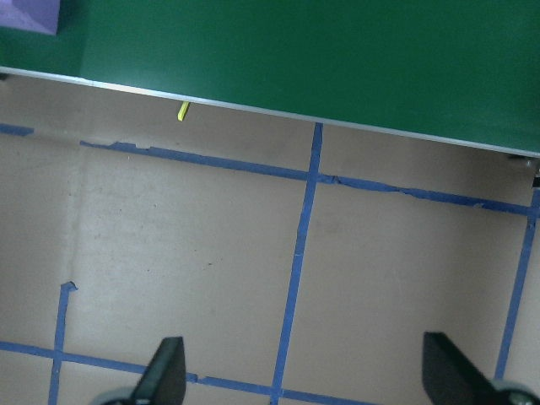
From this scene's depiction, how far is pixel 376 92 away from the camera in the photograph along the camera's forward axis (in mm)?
343

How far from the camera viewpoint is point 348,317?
432mm

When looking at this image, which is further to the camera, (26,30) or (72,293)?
(72,293)

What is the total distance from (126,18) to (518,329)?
509 mm

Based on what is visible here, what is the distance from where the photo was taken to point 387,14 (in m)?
0.341

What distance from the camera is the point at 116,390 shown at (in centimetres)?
44.6

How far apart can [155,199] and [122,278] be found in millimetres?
97

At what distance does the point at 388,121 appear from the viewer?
1.126ft

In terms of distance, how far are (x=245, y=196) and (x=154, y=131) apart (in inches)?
4.75

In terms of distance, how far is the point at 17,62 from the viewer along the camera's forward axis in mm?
344

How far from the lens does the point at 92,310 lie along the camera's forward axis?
0.439 m

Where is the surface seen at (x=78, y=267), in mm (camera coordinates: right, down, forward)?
(-218, 73, 435)

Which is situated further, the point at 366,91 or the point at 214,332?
the point at 214,332

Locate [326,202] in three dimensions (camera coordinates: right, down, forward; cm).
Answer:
(5.7, 0.1, 42.3)

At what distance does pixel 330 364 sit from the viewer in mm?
437

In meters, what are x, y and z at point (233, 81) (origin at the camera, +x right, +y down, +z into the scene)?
(-0.035, -0.106, 0.344)

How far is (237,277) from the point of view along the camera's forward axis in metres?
0.432

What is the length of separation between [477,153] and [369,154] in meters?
0.116

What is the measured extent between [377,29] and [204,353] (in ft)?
1.233

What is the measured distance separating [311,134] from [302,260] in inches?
5.40
